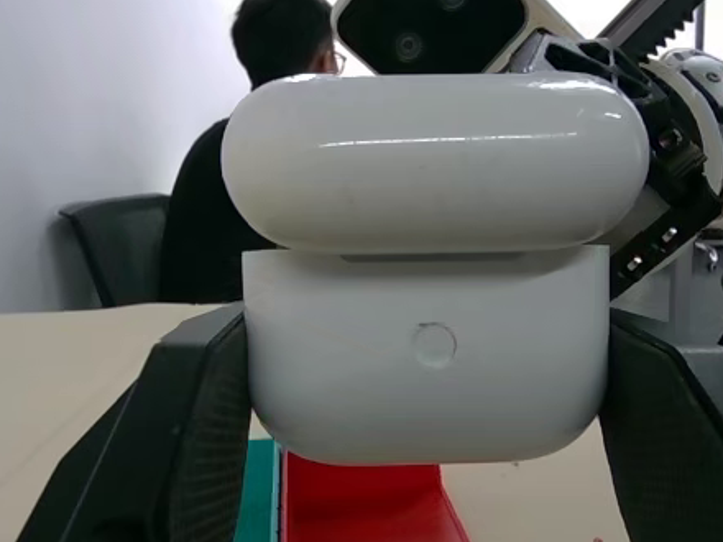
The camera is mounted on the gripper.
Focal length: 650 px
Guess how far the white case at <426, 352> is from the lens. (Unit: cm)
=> 8.5
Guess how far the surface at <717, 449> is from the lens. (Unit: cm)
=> 6.2
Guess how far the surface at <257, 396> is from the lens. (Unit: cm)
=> 9.1
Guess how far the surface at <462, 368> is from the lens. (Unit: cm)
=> 8.4
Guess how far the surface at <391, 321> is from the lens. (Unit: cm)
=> 8.6
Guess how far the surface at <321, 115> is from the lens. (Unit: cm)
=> 7.9
